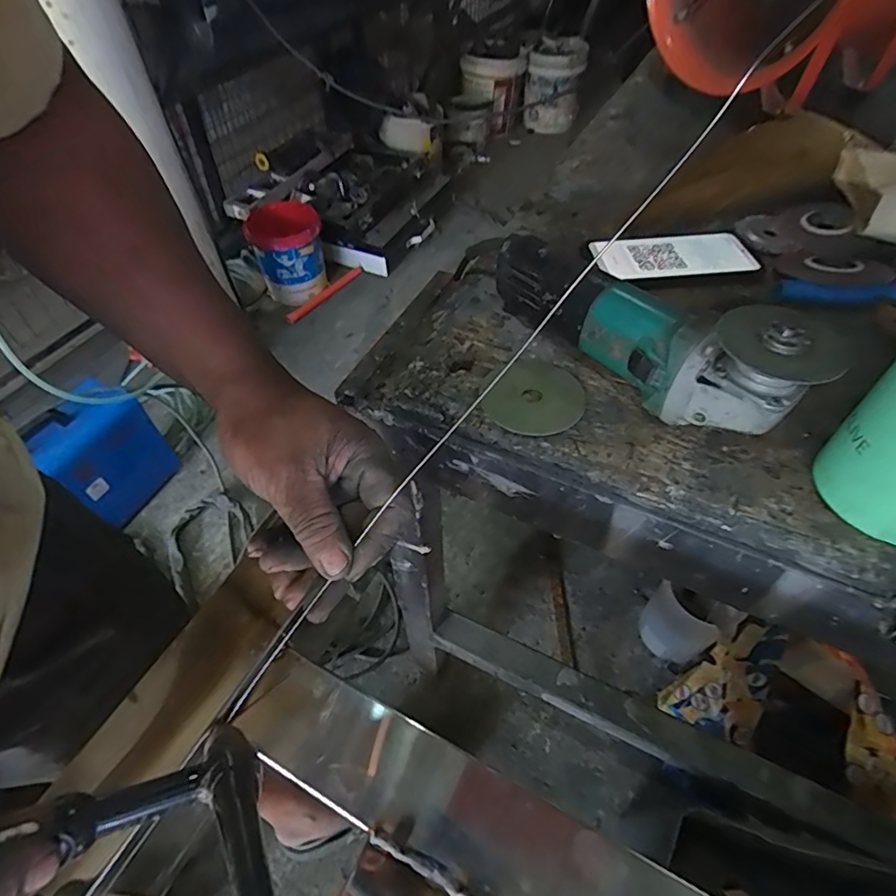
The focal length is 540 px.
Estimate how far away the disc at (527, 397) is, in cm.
43.5
